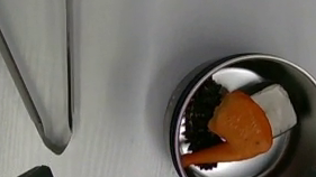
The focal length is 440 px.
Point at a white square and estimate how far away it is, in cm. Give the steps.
Position in the image: (278, 105)
Opposite edges: (264, 87), (289, 130)
Size in the image = √((289 − 264)² + (130 − 87)²) = 50 px
True size ≈ 4.1 cm
Depth = focal length × true size / size in the image = 440 × 4.1 / 50 = 36.1 cm
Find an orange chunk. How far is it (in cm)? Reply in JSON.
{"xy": [236, 128], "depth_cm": 32.1}
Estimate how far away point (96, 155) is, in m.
0.352
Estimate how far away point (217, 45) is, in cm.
35.8
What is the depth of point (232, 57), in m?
0.317
